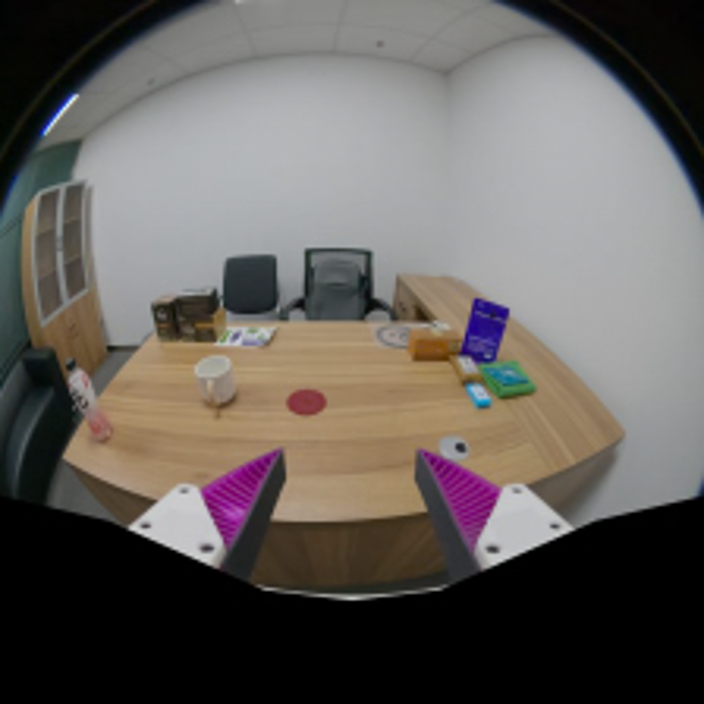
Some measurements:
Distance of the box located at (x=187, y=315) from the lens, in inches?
About 30.8 in
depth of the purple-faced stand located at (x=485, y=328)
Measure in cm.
About 76.8 cm
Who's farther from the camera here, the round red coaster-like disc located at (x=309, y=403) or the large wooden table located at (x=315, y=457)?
The round red coaster-like disc
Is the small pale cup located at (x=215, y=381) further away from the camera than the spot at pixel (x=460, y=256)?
No
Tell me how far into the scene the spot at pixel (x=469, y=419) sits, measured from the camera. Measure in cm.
About 58.5 cm
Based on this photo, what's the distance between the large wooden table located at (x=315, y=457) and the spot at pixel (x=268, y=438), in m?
About 0.107 m
